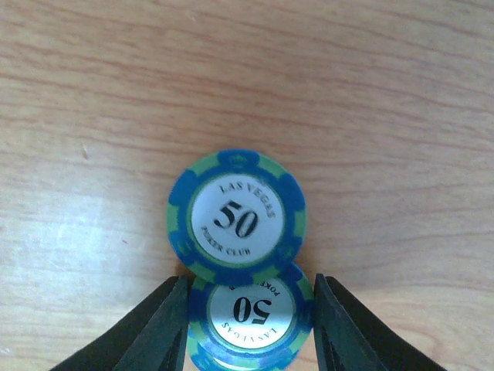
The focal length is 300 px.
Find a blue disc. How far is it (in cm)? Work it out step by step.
Pixel: (237, 216)
Edges: (167, 217), (306, 217)
Apparent size = 306 - 167 = 139 px
Real size ≈ 3.9 cm
Depth = focal length × real size / apparent size = 300 × 3.9 / 139 = 8.4 cm
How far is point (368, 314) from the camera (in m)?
0.07
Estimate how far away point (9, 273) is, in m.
0.09
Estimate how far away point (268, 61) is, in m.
0.08
